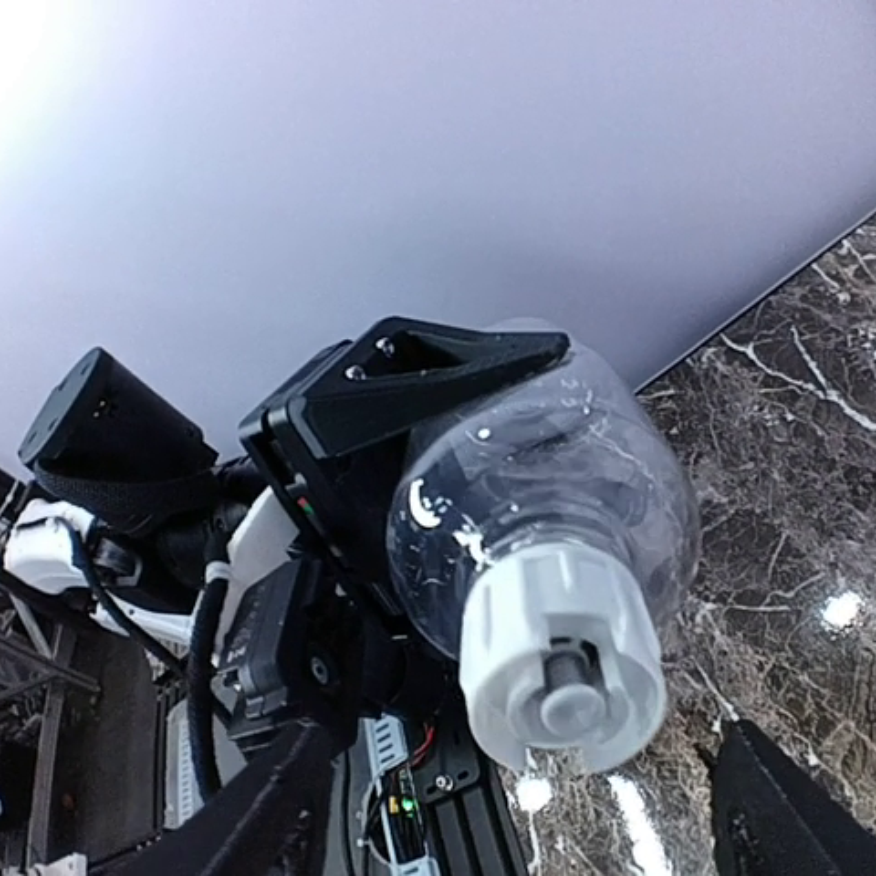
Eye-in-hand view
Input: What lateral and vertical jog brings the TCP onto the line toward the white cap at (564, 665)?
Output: Right by 0.3 in, then up by 0.6 in
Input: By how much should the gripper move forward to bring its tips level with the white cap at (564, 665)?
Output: About 0.3 in
